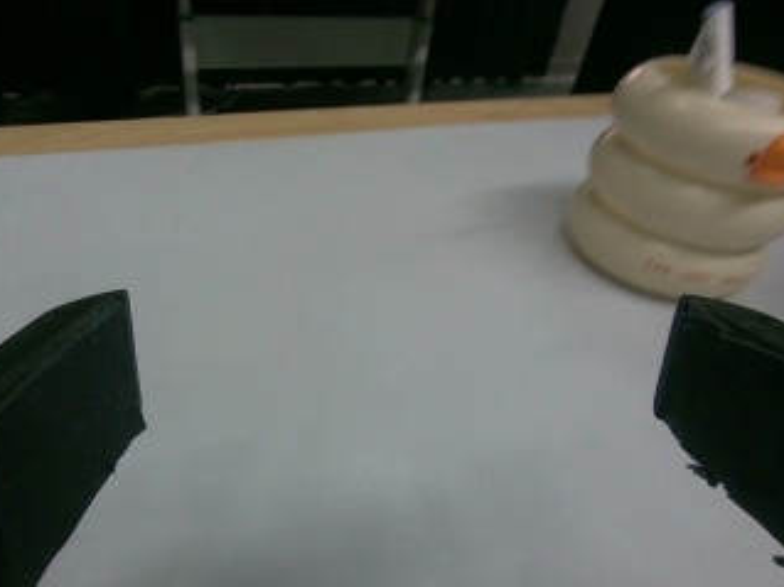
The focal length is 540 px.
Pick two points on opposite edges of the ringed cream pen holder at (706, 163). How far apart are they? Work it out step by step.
Actual size ≈ 13.1 cm
Edges: (663, 296), (753, 67)
Size in pixels = √((753 − 663)² + (296 − 67)²) = 246 px
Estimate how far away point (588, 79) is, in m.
1.443
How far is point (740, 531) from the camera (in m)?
0.183
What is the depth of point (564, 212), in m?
0.345
